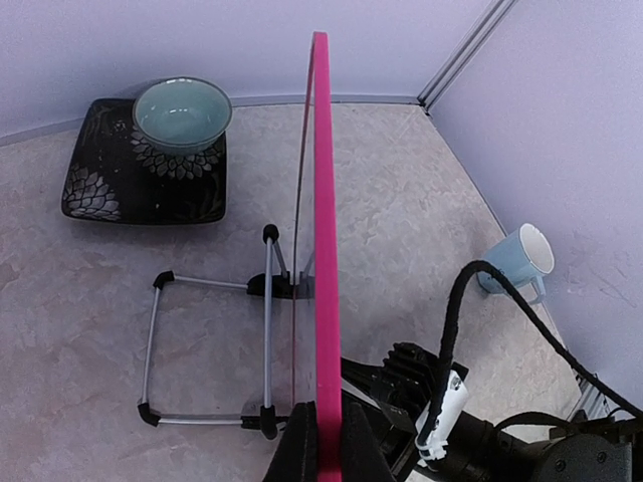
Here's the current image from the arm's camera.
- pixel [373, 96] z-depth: 69 centimetres
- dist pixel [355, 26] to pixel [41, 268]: 56 centimetres
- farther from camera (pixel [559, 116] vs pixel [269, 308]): pixel [559, 116]
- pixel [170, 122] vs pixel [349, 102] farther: pixel [349, 102]
